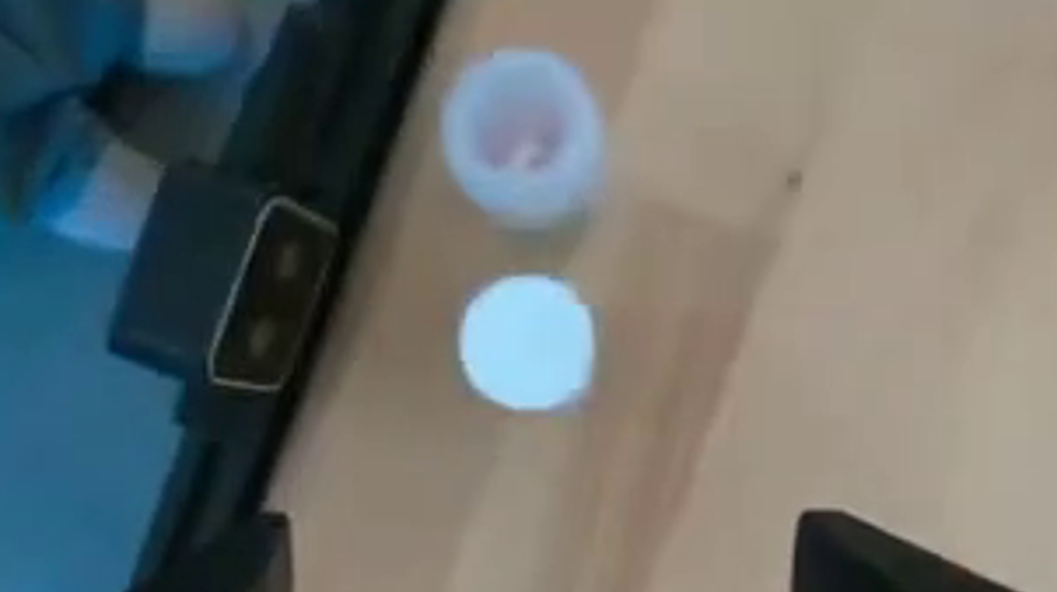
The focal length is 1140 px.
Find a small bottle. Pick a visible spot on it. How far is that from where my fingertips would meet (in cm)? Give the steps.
Where the fingertips would meet: at (562, 561), depth: about 10.9 cm
Small bottle: at (523, 127), depth: about 22.6 cm
Ahead = object depth - fingertip depth = 22.6 - 10.9 = 11.7 cm
Right of the fingertips: about 0.3 cm
Down from the fingertips: about -6.6 cm
Distance = sqrt(ahead^2 + right^2 + down^2) = sqrt(11.7^2 + 0.3^2 + (-6.6)^2) = 13.4 cm
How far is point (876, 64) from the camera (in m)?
0.27
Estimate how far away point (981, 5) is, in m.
0.27
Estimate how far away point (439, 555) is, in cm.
28.8
